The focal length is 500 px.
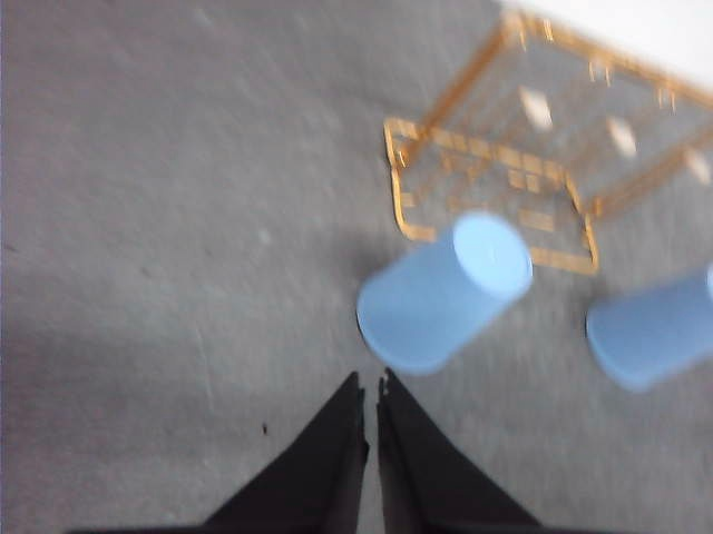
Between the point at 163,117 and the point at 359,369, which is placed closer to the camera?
the point at 359,369

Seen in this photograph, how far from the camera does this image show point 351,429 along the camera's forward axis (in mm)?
95

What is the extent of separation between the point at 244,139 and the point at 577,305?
337 millimetres

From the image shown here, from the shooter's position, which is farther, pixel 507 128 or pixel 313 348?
pixel 507 128

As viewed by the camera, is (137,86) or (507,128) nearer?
(137,86)

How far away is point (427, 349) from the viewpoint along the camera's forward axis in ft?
1.137

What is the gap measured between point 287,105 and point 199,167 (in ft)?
0.369

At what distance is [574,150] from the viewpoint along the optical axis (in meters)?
0.613

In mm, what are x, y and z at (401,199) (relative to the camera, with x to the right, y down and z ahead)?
(27, -59, 449)

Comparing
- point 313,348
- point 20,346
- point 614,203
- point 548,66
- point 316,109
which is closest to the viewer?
point 20,346

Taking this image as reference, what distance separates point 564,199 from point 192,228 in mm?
394

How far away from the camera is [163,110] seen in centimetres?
38.9

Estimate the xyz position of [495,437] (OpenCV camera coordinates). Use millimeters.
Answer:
(91, 126, 373)

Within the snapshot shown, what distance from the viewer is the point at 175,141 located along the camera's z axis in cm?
38.0

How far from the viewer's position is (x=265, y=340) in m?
0.334

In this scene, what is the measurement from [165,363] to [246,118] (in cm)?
21.8

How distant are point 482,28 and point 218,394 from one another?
585mm

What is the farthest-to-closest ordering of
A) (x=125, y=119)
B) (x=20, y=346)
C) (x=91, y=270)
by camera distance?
(x=125, y=119) → (x=91, y=270) → (x=20, y=346)

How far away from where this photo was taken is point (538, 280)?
0.474 m

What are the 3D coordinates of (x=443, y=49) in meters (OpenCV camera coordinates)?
(0.086, -0.258, 0.603)

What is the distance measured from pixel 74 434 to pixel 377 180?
0.965ft

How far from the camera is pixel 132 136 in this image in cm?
36.6

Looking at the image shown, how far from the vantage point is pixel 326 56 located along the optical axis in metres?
0.504
